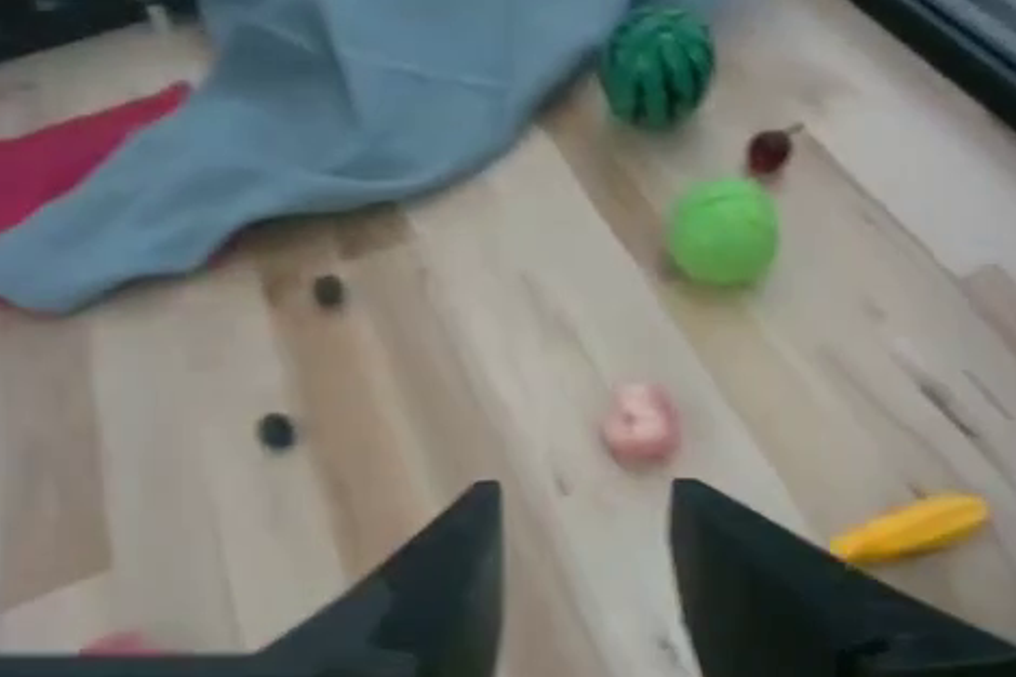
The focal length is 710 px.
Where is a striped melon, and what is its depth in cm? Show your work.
Location: (658, 65)
Endpoints: (599, 68), (714, 68)
Apparent size = 714 - 599 = 115 px
Physical size ≈ 5.9 cm
Depth = focal length × physical size / apparent size = 710 × 5.9 / 115 = 36.4 cm
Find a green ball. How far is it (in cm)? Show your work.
Location: (725, 230)
Endpoints: (666, 232), (779, 232)
Apparent size = 779 - 666 = 113 px
Physical size ≈ 4.9 cm
Depth = focal length × physical size / apparent size = 710 × 4.9 / 113 = 30.8 cm
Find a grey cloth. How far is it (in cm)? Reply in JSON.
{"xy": [346, 100], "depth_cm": 39.9}
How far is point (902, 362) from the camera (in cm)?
30.9
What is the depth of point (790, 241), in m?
0.348
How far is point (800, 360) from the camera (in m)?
0.313
